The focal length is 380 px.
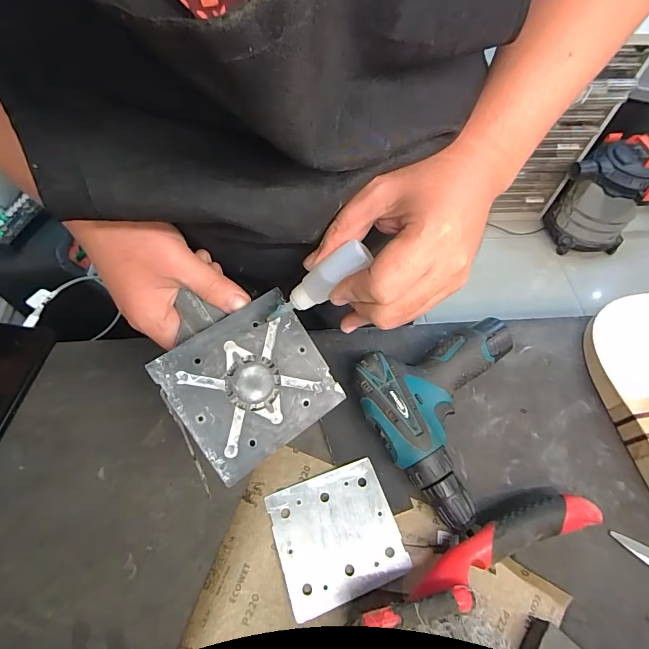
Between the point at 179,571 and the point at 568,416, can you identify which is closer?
the point at 179,571

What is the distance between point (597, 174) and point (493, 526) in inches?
56.87

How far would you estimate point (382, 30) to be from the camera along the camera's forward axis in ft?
0.509

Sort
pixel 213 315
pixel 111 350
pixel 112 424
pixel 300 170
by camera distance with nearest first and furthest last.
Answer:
pixel 300 170
pixel 213 315
pixel 112 424
pixel 111 350

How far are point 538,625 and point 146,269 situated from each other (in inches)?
16.94

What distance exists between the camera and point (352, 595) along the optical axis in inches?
13.32

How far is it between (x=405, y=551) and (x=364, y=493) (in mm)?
62

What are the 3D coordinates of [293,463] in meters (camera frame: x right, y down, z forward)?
(-0.032, 0.144, 0.396)

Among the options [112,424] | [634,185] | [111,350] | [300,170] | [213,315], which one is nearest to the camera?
[300,170]

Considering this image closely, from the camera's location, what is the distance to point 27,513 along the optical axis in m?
0.368

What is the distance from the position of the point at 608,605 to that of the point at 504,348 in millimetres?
249

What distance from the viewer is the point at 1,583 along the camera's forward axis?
33.7 cm

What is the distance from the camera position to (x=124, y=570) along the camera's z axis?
0.345 meters

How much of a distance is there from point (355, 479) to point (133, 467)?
0.228 meters

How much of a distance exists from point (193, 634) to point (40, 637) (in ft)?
0.417

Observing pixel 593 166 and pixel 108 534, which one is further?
pixel 593 166

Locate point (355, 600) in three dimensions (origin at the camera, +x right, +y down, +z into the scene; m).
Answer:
(0.028, 0.245, 0.339)

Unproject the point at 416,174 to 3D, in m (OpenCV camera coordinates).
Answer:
(0.058, -0.095, 0.242)

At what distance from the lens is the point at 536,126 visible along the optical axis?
26.7 cm

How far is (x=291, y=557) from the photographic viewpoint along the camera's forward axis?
350mm

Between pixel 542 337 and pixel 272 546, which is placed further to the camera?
pixel 542 337

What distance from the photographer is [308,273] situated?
0.873 ft

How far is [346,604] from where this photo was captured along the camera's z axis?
33.8cm
